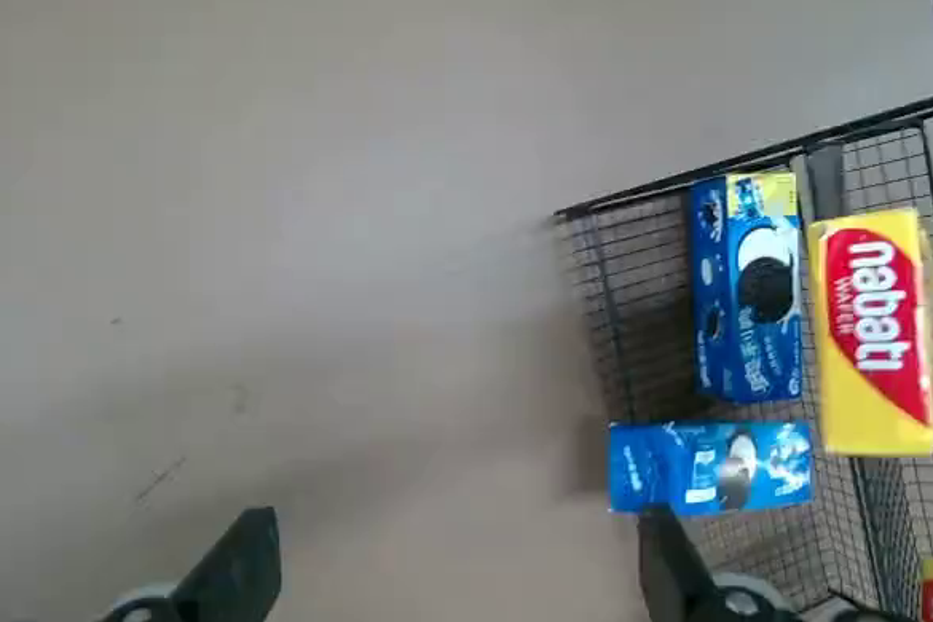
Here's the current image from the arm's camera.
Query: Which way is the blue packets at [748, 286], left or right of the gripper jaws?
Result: right
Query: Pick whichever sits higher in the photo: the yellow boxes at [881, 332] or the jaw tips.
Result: the yellow boxes at [881, 332]
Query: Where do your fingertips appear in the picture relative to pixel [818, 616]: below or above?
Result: above
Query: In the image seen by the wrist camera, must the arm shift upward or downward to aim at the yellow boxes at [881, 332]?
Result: up
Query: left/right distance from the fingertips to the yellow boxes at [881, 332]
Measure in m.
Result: right by 0.149
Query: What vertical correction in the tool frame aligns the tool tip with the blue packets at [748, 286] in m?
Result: up by 0.025
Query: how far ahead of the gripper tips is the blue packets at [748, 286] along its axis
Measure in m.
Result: 0.312
